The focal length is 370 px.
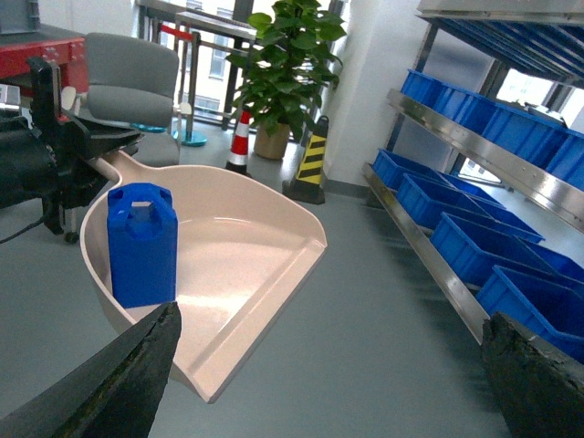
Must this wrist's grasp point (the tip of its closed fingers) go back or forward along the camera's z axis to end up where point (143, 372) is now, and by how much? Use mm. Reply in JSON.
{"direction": "back", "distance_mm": 22}

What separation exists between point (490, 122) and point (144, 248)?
5.788ft

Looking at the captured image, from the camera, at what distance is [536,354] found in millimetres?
80

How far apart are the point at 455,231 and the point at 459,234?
39 millimetres

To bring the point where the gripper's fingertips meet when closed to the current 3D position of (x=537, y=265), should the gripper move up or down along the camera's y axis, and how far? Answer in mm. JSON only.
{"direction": "down", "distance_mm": 171}

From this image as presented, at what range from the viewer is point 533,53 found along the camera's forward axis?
1982 millimetres

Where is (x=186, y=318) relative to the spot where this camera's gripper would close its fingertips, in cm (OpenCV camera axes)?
(-9.7, 5.1, 19.3)

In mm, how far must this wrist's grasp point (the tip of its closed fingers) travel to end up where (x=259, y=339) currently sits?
215

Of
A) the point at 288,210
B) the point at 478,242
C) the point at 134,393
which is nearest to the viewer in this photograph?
the point at 134,393

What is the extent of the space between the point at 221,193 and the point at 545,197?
1.28 meters

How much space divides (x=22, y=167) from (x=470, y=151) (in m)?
1.73

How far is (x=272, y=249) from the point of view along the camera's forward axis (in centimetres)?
39.3

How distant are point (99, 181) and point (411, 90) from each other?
2321mm

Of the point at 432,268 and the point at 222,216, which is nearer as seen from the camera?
the point at 222,216

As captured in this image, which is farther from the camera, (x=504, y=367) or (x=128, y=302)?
(x=128, y=302)

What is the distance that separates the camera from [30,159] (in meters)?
0.31

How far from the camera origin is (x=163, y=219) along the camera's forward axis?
267mm

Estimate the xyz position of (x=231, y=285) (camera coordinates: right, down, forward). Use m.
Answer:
(-0.060, 0.054, 0.338)

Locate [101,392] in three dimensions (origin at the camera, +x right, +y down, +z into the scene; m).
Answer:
(-0.035, 0.030, 0.066)

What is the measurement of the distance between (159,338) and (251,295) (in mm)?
248

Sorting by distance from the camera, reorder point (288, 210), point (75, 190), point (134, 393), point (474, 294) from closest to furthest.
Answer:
point (134, 393) < point (75, 190) < point (288, 210) < point (474, 294)

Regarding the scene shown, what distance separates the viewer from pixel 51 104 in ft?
1.01

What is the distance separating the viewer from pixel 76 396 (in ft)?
0.21

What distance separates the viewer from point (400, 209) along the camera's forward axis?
2.22 meters

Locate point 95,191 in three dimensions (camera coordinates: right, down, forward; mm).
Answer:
(-206, -37, 375)

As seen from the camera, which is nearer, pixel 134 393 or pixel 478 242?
pixel 134 393

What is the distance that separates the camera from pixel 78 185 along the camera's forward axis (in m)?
0.35
